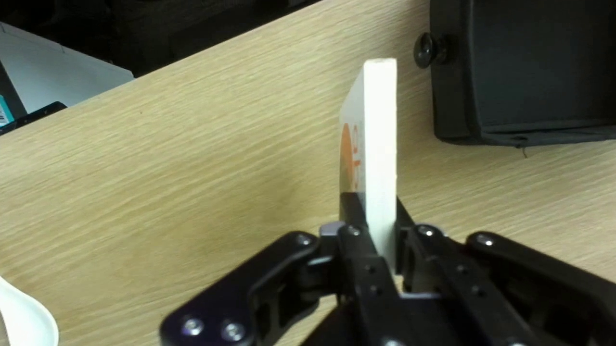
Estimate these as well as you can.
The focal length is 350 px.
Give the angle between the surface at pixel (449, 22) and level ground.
87°.
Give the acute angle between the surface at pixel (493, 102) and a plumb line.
86°.
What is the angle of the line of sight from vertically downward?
6°.
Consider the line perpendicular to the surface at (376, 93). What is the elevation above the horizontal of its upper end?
88°.
